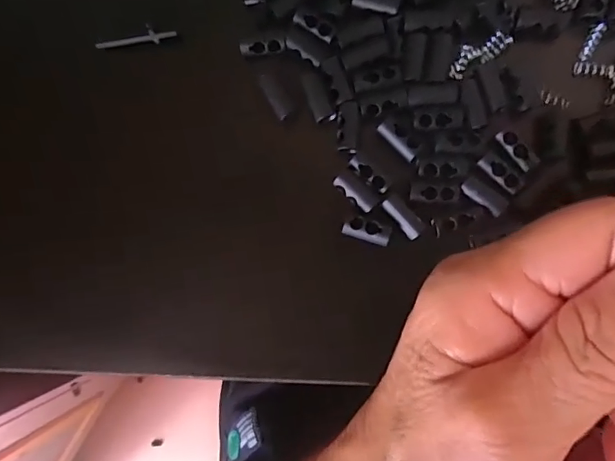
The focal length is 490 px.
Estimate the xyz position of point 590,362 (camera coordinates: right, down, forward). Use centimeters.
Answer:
(6.3, 2.9, 11.0)

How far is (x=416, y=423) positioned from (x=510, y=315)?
0.037 metres

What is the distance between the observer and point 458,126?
0.182m

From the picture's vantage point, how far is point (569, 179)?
178mm

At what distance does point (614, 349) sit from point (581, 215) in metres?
0.033

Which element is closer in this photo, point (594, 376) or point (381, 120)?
point (594, 376)

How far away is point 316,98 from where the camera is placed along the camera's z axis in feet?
0.612

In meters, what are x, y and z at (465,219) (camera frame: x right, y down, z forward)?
(0.058, -0.004, 0.180)

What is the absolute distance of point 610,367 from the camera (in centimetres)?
10.8

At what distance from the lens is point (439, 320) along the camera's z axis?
12.7 centimetres

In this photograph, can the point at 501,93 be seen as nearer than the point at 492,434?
No

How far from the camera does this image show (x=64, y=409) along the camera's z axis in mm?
687

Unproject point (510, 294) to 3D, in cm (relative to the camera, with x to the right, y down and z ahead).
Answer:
(5.1, 1.6, 12.3)

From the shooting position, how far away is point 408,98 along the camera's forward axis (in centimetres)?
18.4

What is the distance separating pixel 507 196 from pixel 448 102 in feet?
0.135

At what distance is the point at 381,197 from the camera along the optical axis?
0.605ft

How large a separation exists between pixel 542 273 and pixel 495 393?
1.26 inches

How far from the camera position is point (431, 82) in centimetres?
18.4

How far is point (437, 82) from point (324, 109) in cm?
4.4
